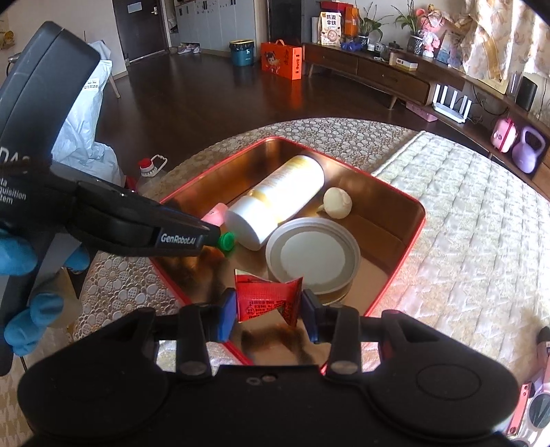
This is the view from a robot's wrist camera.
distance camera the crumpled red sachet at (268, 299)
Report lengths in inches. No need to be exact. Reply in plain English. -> Approximately 5 in.
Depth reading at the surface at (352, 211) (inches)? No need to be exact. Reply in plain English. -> The surface at (352, 211) sits about 10 in away.
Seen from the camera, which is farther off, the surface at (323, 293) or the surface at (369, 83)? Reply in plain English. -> My answer is the surface at (369, 83).
